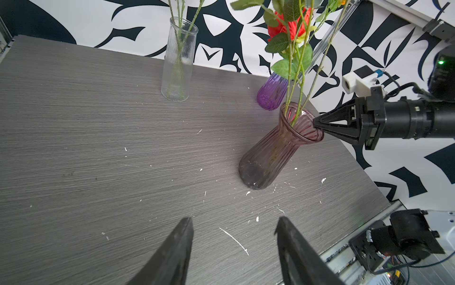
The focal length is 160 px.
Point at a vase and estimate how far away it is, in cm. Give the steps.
Position in the image: (278, 153)
Endpoints: (240, 175), (311, 114)
Apparent span = √((311 - 240)² + (175 - 114)²) = 94 px
Real span ≈ 22.5 cm
Depth = focal length × real span / apparent span = 160 × 22.5 / 94 = 38.3 cm
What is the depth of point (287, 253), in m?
0.079
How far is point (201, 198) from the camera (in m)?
0.368
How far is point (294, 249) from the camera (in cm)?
7.0
